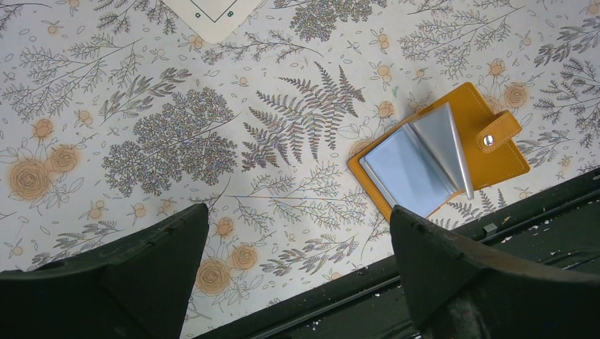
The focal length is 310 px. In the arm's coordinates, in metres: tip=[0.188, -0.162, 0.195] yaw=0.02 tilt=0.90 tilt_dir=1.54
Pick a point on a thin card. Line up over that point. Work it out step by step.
Thin card: at (213, 17)
Where the gripper would land: (289, 194)
Gap right in the picture ≈ -0.083 m
Gap up in the picture ≈ 0.195 m
Picture right, in the arm's axes = (cos(yaw), sin(yaw)) = (cos(0.02), sin(0.02)) = (1.000, 0.020)
Picture up, in the arm's axes = (-sin(yaw), cos(yaw)) = (-0.020, 1.000)
Move = gap right * picture right + gap up * picture up = -0.083 * (1.000, 0.020) + 0.195 * (-0.020, 1.000) = (-0.087, 0.193) m
Target = tip + move = (0.188, -0.162) + (-0.087, 0.193) = (0.101, 0.031) m
Distance to move = sqrt((-0.087)^2 + 0.193^2) = 0.212 m
Already lined up (within 0.02 m)? 0.212 >= 0.02, so no
